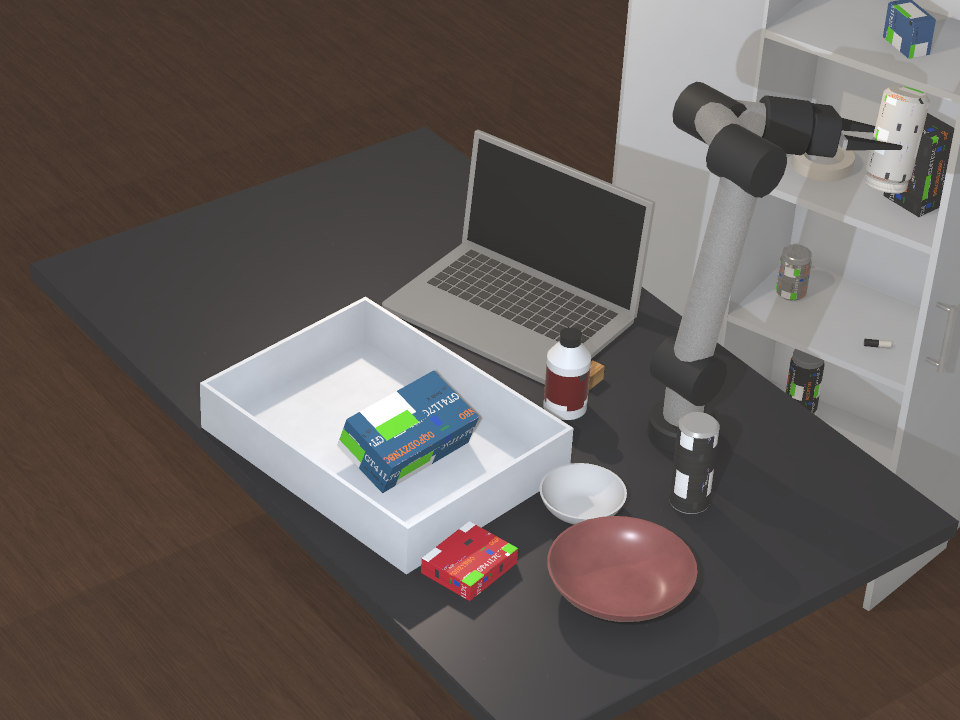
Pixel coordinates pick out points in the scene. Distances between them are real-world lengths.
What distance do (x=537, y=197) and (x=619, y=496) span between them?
55.6 cm

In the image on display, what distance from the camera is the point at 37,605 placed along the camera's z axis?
163.29 inches

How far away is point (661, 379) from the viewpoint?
3089mm

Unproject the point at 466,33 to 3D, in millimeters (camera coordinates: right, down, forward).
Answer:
(-34, -832, 5912)

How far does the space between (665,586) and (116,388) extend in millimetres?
2024

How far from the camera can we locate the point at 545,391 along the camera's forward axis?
10.411 feet

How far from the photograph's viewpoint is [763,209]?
436.2cm

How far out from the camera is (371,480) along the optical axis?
303.3 centimetres

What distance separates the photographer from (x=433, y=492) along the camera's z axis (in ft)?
9.95

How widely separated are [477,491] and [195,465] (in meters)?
1.64

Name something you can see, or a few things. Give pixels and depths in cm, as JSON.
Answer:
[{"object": "can", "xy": [694, 462], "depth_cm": 296.9}, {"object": "bowl", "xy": [582, 492], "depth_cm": 304.4}]

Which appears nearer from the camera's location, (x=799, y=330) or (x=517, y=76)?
(x=799, y=330)

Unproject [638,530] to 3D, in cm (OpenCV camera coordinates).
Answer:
(20.1, 21.7, 294.8)

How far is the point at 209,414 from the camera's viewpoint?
10.163 ft

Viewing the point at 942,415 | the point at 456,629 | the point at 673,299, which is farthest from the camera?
the point at 673,299

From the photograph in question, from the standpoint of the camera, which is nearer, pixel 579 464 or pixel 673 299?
pixel 579 464

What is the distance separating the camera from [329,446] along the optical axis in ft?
10.17

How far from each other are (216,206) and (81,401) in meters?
1.18
